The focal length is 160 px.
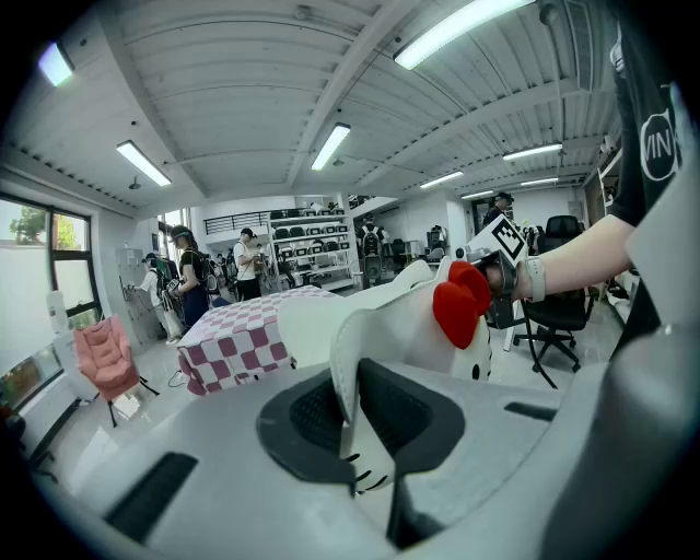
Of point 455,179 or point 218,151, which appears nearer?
point 218,151

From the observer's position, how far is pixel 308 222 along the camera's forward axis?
3633 millimetres

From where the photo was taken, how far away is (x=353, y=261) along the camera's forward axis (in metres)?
4.26

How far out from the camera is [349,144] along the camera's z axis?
2374mm

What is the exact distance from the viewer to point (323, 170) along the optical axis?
3.19 meters

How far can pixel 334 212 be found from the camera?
3.78 meters

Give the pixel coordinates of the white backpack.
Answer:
(376, 327)

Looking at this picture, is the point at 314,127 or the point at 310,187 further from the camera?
the point at 310,187

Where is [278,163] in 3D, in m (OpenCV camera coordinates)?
(-1.343, -2.123, 2.557)

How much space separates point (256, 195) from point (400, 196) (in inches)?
170.68

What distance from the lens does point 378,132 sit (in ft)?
6.87

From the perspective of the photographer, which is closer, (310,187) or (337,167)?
(337,167)

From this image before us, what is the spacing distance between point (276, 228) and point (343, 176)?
6.772 ft

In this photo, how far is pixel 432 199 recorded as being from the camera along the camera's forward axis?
523.9cm

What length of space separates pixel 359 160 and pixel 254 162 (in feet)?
6.58

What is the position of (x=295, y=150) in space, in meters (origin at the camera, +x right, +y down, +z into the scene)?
(-0.922, -2.140, 2.288)

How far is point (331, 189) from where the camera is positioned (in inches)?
156.26

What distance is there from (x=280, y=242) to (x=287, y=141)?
1.84 metres
